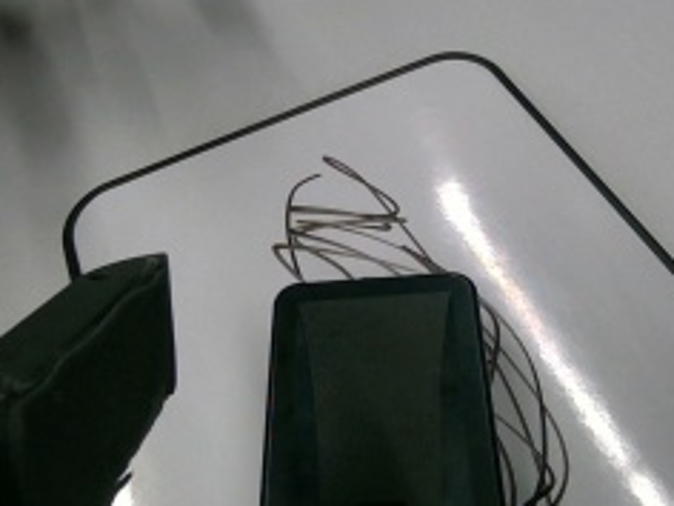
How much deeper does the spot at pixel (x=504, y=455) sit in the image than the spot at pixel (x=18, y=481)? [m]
about 0.090 meters

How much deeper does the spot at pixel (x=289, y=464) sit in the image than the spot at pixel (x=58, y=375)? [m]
about 0.063 meters

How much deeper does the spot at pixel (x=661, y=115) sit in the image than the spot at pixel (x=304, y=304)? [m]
about 0.060 meters

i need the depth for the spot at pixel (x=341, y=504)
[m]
about 0.125 meters

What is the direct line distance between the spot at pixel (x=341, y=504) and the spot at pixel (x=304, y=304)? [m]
about 0.046 meters

